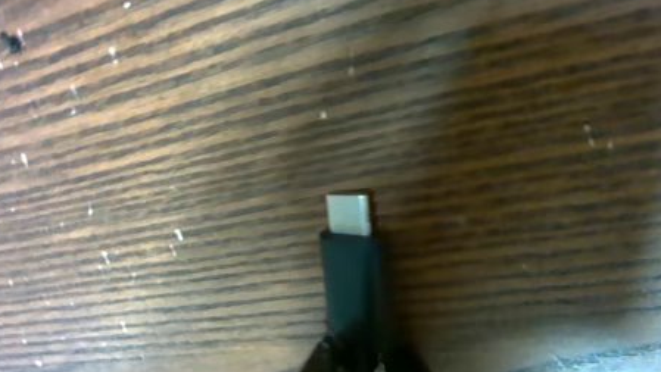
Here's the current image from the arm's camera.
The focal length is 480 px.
Query: Relative to the camera, is point <651, 103> nearer than point <320, 299>? Write 1 for yes and 0 for no.
Result: 1
Query: what depth is point <178, 150> at
Roughly is fine. Tell me briefly.
Result: It's 10 cm away.
Query: How far from the camera would you say point <657, 324> is? Roughly is fine. Tell me briefly.
Result: Point <657, 324> sits about 8 cm away.
Query: Range to point <645, 337>? Roughly is fine. Tell me briefly.
Result: Point <645, 337> sits about 8 cm away.
Query: In this picture, how far from the camera is point <621, 0>? Roughly is fine. Tell me briefly.
Result: Maybe 6 cm.
Query: what is distance of point <514, 137> to the camera
Roughly is fine. Tell me briefly.
Result: 7 cm.
